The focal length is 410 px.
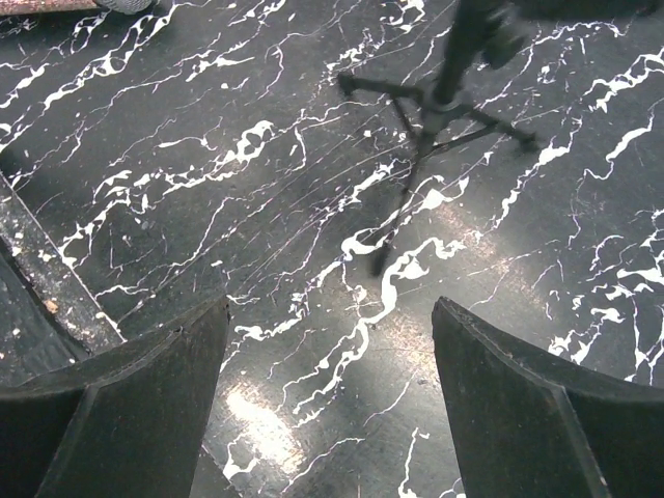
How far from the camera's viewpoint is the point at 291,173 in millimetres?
340

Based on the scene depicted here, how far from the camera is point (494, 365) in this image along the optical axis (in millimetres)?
91

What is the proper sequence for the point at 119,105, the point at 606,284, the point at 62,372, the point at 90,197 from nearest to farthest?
the point at 62,372 < the point at 606,284 < the point at 90,197 < the point at 119,105

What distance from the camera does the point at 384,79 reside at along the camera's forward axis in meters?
0.36

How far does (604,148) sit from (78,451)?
1.328ft

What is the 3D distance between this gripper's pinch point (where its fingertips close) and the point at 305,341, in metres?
0.16

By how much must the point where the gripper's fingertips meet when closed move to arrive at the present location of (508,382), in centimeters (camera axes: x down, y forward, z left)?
(0.7, -6.5, -3.8)

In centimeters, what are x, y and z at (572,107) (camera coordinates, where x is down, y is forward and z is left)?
(-12.7, 35.1, -20.9)

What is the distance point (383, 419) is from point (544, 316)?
0.470 ft

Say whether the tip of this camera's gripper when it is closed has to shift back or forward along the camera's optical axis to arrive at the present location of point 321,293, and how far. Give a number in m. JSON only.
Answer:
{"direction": "forward", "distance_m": 0.164}

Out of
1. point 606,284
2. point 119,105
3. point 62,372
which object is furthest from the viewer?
point 119,105

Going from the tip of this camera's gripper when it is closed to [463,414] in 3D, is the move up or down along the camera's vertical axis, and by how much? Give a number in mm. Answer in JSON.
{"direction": "down", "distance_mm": 25}

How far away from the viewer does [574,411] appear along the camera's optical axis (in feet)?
0.20

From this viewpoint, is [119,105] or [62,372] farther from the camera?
[119,105]

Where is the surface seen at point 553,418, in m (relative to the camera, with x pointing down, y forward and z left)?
(0.028, 0.068, -0.037)

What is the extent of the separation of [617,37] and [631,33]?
0.01m

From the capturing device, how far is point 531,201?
0.33m

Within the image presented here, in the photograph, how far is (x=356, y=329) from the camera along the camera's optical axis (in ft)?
1.00

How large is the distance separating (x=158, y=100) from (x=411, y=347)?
304 millimetres

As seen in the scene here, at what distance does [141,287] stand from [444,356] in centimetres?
26.4

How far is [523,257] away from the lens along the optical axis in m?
0.32

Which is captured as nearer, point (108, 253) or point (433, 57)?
point (108, 253)

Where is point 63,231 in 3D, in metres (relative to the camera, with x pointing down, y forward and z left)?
(-0.017, 0.331, 0.221)

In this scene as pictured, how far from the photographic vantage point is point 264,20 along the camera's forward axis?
38.2 cm

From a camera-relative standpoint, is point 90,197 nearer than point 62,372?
No

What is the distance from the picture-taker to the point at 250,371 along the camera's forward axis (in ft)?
0.98

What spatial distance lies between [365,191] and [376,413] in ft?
0.56
